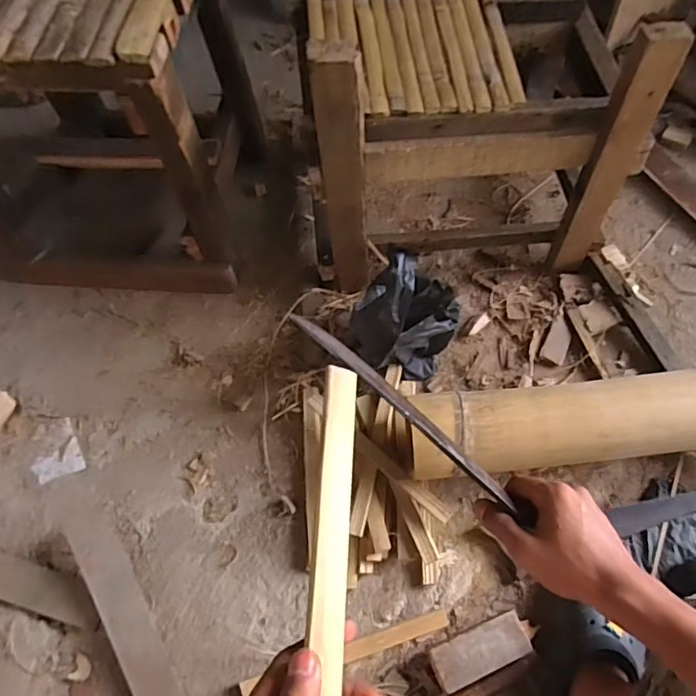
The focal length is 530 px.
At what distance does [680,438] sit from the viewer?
2.156 ft

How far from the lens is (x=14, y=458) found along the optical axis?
85.4 centimetres

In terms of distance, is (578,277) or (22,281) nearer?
(578,277)

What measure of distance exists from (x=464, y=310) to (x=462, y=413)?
1.012ft

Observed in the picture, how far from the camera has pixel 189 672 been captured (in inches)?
26.32

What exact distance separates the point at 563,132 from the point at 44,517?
3.008 feet

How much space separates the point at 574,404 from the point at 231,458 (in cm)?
51.4

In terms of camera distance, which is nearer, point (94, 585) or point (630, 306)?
point (94, 585)

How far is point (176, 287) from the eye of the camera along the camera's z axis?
1018mm

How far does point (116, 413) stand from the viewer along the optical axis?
888 millimetres

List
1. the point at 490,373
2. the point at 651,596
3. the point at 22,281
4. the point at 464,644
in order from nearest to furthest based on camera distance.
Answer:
1. the point at 651,596
2. the point at 464,644
3. the point at 490,373
4. the point at 22,281

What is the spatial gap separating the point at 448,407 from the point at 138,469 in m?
0.48

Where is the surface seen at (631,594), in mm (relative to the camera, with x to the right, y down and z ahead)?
(194, 169, 326)

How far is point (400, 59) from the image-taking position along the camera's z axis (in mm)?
784

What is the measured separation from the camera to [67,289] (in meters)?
1.03

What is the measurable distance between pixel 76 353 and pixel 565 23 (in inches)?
38.30

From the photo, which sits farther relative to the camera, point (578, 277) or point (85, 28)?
point (578, 277)

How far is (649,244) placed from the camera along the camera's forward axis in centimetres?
97.9

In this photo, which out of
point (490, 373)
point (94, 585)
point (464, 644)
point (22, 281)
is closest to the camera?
point (464, 644)

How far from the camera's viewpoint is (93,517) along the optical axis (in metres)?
0.78

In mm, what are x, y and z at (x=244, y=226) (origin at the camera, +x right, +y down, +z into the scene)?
(-184, -222, 1056)

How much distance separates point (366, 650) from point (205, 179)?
70.8 centimetres

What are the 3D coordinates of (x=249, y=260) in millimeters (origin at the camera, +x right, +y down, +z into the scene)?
(-172, -154, 1025)
